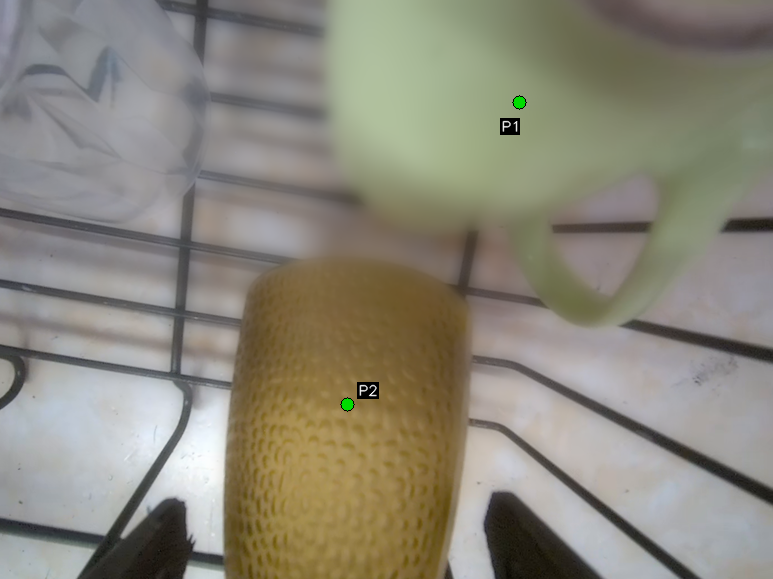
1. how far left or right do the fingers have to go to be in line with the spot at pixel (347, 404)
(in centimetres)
right by 0.3cm
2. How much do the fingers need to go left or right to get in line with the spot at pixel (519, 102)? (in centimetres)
right by 2.5cm
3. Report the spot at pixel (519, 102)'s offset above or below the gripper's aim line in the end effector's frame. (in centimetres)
up by 8.9cm
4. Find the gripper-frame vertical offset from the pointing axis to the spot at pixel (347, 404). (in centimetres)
up by 3.5cm
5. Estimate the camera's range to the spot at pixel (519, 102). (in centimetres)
5.0cm
